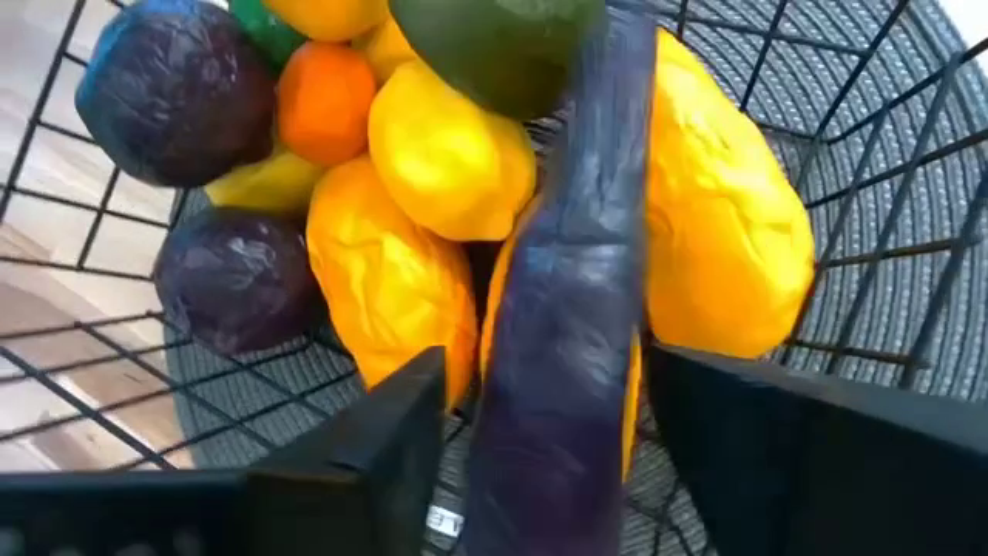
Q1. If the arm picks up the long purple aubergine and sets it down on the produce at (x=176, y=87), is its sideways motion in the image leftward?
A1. yes

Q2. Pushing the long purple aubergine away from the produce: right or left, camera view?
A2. right

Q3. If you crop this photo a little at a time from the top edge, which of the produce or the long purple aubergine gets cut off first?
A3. the produce

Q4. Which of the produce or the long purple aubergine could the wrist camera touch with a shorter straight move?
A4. the long purple aubergine

